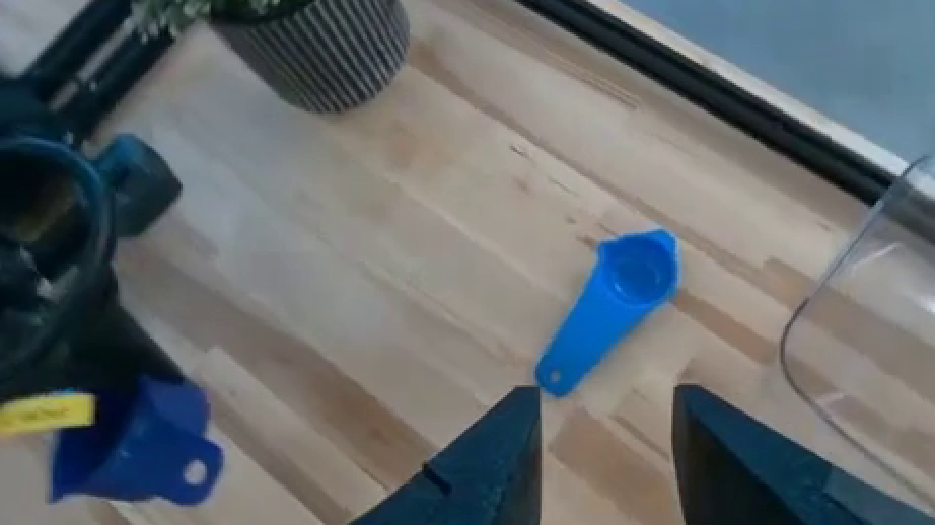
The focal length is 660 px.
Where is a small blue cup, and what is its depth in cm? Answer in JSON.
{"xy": [605, 313], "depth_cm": 44.9}
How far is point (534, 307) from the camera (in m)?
0.478
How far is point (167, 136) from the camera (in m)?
0.548
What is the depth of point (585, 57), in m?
0.523
